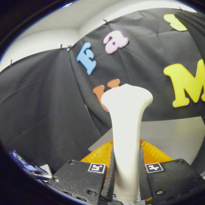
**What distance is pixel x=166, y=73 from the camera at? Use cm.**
about 44.3 centimetres

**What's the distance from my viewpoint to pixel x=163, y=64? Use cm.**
about 43.8 centimetres

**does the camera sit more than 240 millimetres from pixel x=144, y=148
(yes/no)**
no

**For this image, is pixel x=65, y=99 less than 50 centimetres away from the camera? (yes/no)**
no

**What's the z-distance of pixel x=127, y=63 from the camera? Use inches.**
about 23.8 inches

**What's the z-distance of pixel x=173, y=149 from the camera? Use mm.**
about 229 millimetres

